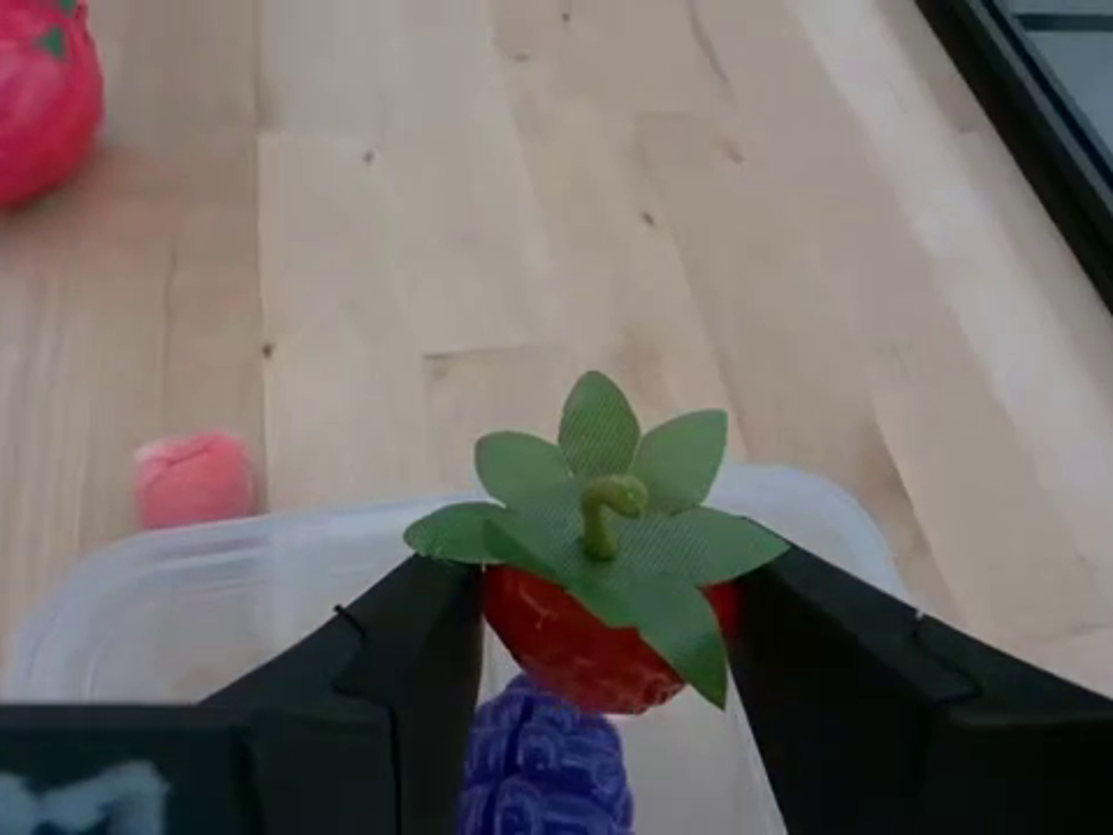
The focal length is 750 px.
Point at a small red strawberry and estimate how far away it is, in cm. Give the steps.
Pixel: (613, 560)
Edges: (525, 433), (724, 650)
Apparent span = sqrt((724 - 525)^2 + (650 - 433)^2) = 294 px
True span: about 3.5 cm
Depth = focal length * true span / apparent span = 750 * 3.5 / 294 = 8.9 cm
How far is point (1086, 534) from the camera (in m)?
0.231
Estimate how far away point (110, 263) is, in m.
0.230
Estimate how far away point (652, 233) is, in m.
0.265
